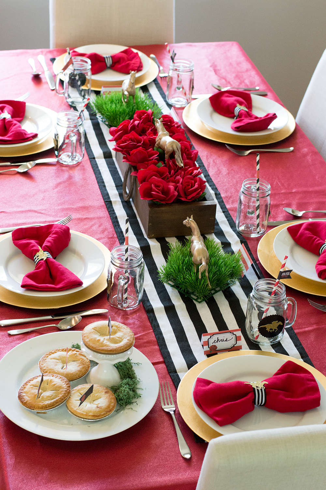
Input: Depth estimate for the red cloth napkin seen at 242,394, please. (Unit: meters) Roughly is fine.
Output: approximately 1.48 m
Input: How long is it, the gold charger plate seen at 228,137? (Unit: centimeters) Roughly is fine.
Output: approximately 34 cm
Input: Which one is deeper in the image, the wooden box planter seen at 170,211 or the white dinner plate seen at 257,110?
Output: the white dinner plate
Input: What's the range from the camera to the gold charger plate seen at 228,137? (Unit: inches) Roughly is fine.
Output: approximately 93 in
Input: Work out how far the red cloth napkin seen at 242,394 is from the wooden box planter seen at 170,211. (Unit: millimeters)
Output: approximately 578 mm
